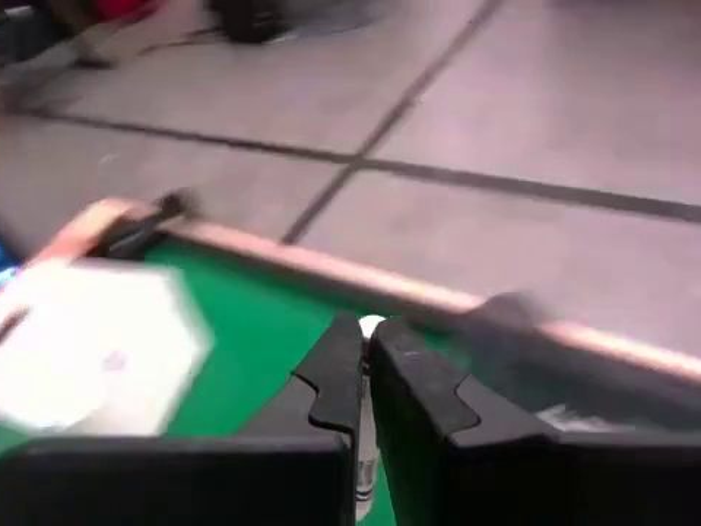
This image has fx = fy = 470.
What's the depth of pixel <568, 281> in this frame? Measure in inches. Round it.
Its depth is about 53 in.
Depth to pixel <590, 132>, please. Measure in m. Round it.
It's about 1.75 m away.
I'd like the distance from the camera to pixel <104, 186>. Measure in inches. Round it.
97 in from the camera.
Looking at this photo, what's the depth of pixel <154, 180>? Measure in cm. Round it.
Roughly 235 cm.
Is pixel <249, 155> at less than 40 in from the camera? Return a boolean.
False
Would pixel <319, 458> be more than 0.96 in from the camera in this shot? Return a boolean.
True
